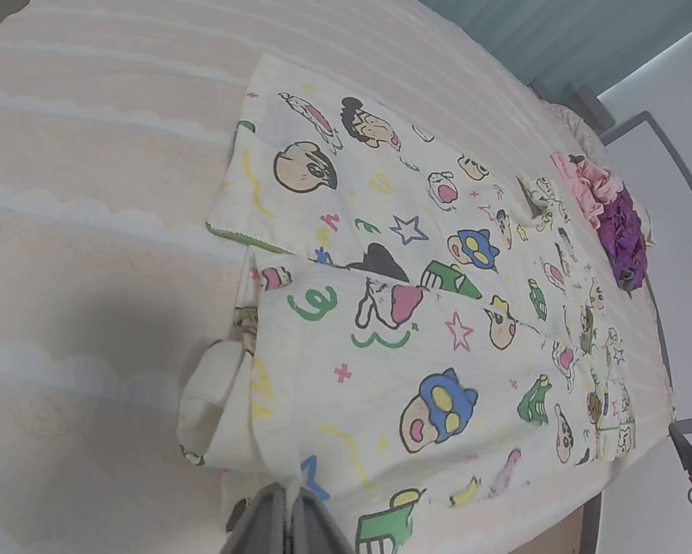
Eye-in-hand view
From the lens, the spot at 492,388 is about 17 centimeters away.
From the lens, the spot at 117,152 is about 14 centimeters away.
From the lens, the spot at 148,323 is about 11 centimeters away.
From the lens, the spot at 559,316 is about 32 centimeters away.
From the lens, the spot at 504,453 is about 16 centimeters away.
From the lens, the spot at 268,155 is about 17 centimeters away.
